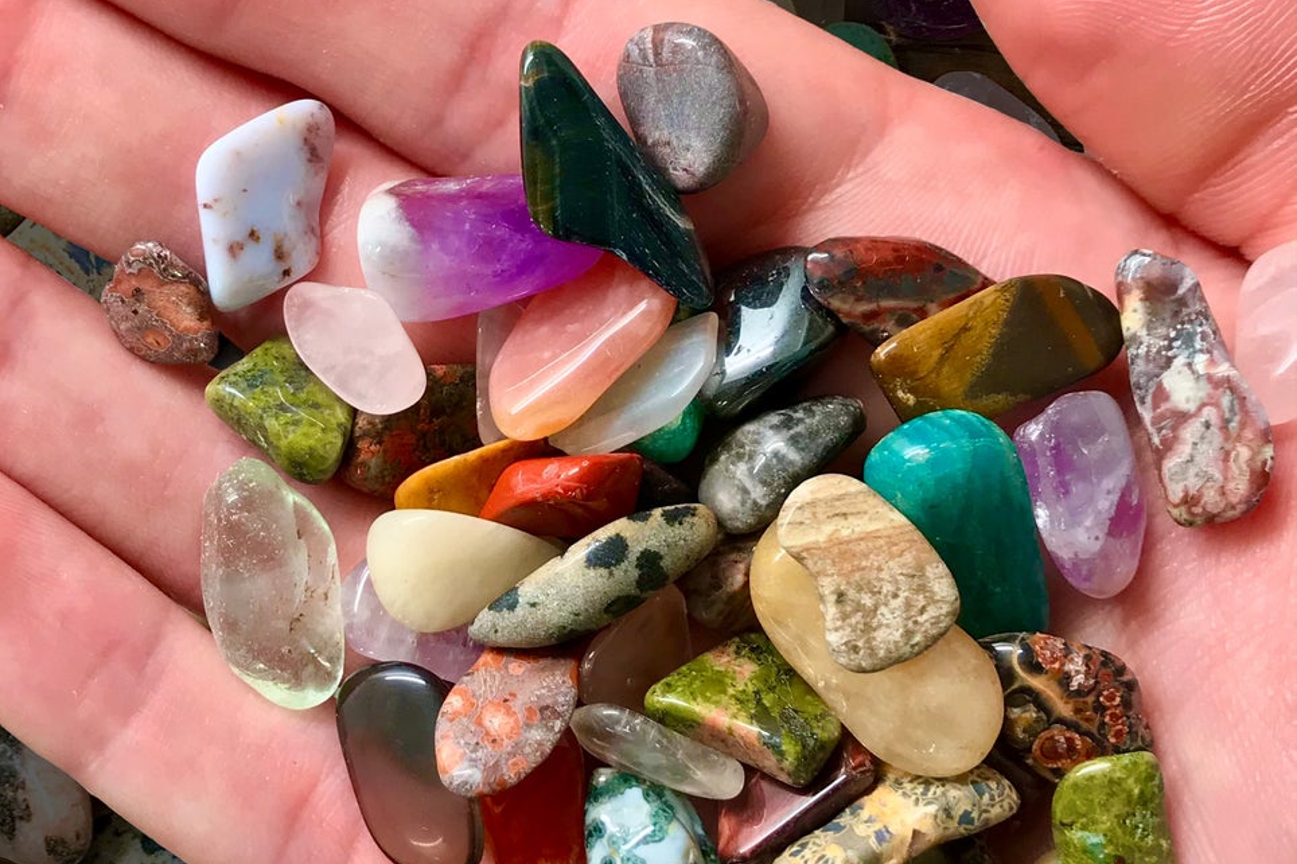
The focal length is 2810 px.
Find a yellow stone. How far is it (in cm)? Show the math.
Location: (894, 699)
Edges: (751, 583), (989, 751)
Apparent span = √((989 - 751)² + (751 - 583)²) = 291 px
Real span ≈ 2.0 cm
Depth = focal length × real span / apparent span = 2810 × 2.0 / 291 = 19.3 cm
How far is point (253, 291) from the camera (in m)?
0.215
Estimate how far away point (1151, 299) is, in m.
0.199
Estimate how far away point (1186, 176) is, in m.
0.202
